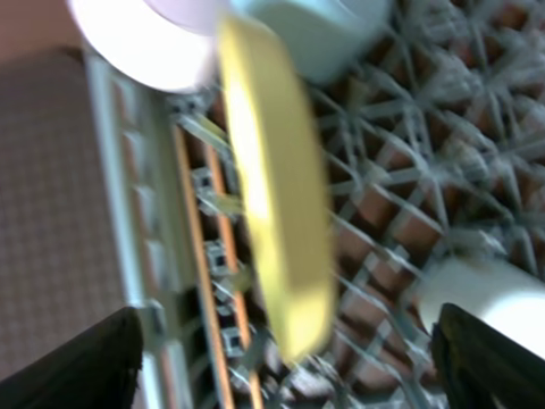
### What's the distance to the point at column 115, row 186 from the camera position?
9.3 inches

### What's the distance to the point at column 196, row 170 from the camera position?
12.5 inches

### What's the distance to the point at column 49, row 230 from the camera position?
13.7 inches

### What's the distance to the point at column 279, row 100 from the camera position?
5.1 inches

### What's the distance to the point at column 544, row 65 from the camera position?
10.8 inches

